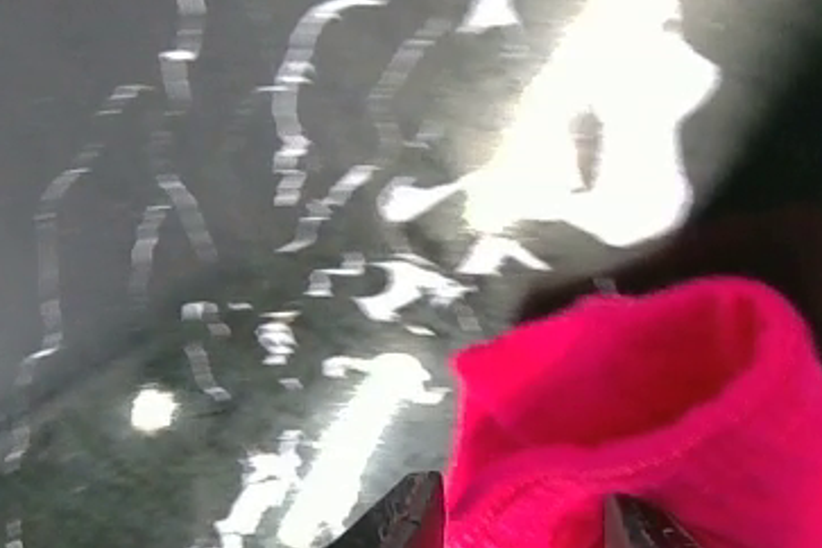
gap between jaw tips and the red cloth near <682, 397>? Use a full sentence.
=> The gap between the jaw tips and the red cloth near <682, 397> is about 3.8 centimeters.
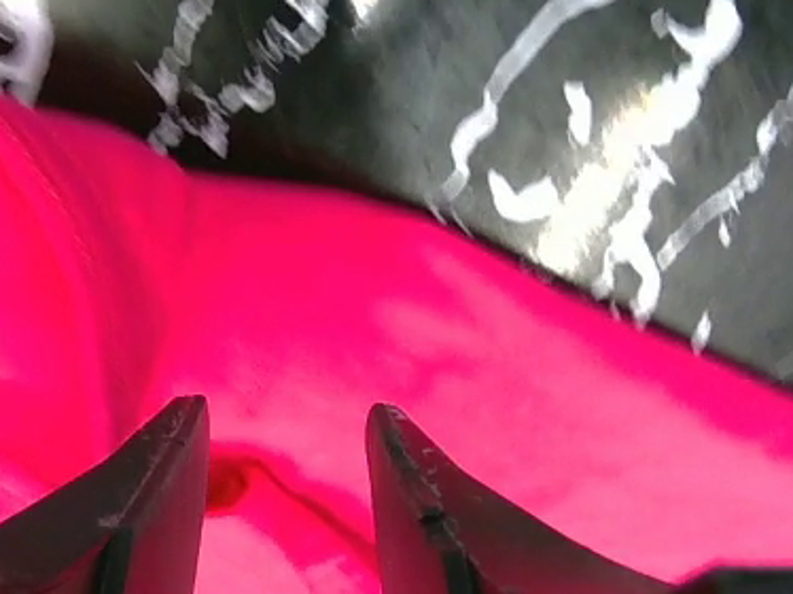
gap between jaw tips and the red cloth near <5, 281>? Use a full sentence.
=> The gap between the jaw tips and the red cloth near <5, 281> is about 6.2 centimeters.
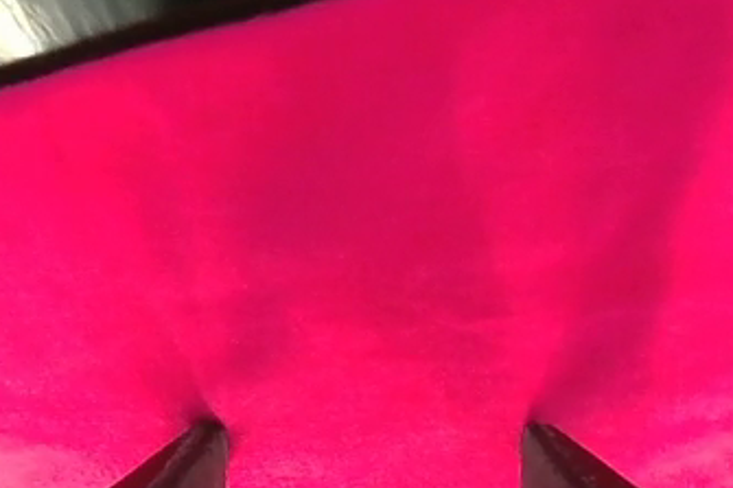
gap between jaw tips and the red cloth near <699, 189>? Use a full sentence.
=> The gap between the jaw tips and the red cloth near <699, 189> is about 6.8 centimeters.
